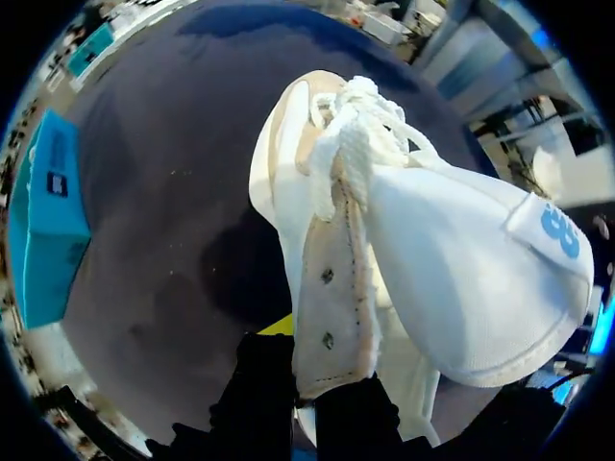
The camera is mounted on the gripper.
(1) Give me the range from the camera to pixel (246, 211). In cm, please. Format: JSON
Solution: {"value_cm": 21.8}
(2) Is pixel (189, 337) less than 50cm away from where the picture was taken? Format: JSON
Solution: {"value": true}
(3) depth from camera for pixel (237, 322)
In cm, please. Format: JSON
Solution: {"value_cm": 20.9}
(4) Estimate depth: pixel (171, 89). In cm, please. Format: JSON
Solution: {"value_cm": 21.7}
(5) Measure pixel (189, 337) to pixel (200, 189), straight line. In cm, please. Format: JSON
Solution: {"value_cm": 18.4}
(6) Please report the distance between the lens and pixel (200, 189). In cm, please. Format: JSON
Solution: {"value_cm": 21.4}
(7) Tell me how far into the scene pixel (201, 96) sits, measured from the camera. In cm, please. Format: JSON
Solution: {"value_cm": 22.1}
